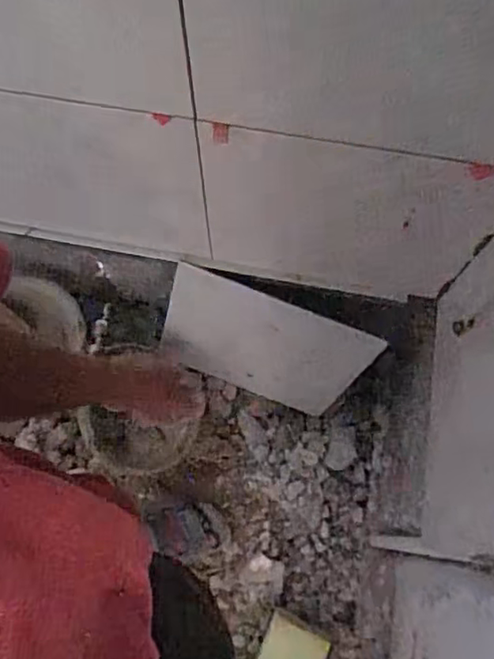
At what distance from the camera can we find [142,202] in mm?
907

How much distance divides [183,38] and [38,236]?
2.079ft

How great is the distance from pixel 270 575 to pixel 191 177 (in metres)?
0.89

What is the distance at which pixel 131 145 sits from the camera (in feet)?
2.48

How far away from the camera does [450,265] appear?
91.3cm

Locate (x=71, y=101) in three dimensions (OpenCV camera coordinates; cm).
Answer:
(-20.8, -26.9, 68.1)

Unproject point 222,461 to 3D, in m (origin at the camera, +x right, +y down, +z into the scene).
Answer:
(-0.055, 0.290, 1.333)

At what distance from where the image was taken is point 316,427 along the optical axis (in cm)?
143.6

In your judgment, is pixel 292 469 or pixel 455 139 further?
pixel 292 469

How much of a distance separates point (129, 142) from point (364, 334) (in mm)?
583

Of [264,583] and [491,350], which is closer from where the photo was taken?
[491,350]

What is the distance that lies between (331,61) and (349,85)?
4.2 centimetres

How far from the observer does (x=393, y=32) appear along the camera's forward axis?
1.716ft

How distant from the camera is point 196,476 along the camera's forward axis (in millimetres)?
1291

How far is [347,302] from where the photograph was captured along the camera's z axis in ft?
3.47

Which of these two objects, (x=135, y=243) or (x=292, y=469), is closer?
(x=135, y=243)

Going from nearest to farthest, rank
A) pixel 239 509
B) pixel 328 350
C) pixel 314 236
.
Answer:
pixel 314 236 < pixel 328 350 < pixel 239 509

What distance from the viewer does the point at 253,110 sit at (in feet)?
2.08

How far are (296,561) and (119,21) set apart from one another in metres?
1.19

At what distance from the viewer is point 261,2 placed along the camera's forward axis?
46.5cm

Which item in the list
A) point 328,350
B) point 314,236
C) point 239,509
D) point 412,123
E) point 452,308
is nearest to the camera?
point 412,123

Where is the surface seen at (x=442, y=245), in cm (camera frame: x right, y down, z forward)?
(28.3, -12.2, 86.3)

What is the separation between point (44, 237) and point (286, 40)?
69.5cm
